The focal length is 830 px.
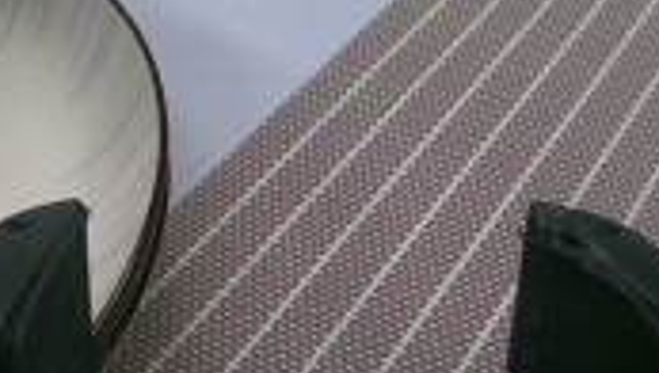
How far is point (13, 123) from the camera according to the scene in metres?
0.189

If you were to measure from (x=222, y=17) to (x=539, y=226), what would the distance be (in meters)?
0.165

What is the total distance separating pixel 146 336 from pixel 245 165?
0.177 feet

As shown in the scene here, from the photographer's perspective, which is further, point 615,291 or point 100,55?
point 100,55

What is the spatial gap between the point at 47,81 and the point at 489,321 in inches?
4.48

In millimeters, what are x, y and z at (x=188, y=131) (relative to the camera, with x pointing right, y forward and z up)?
(-37, 212, 14)

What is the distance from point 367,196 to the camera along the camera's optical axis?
7.90 inches

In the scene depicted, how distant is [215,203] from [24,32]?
2.44 inches

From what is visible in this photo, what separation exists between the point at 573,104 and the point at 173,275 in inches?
4.56

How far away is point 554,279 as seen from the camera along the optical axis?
9.6 centimetres

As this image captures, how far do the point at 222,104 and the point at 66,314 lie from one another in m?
0.135

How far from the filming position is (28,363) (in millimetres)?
76

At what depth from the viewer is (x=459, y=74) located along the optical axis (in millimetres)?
234

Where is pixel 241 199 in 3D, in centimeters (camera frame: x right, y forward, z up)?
(-2.1, 19.7, -0.3)

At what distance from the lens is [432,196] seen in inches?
7.95

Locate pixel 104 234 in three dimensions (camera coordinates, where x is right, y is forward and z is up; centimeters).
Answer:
(-4.5, 16.0, -0.9)

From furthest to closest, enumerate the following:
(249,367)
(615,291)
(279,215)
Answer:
(279,215) → (249,367) → (615,291)

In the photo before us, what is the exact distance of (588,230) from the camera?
0.098 meters

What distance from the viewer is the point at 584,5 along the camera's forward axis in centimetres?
25.8

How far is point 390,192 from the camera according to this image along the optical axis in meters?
0.202

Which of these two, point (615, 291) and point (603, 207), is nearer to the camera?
point (615, 291)

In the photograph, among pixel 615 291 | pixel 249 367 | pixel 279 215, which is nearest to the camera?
pixel 615 291
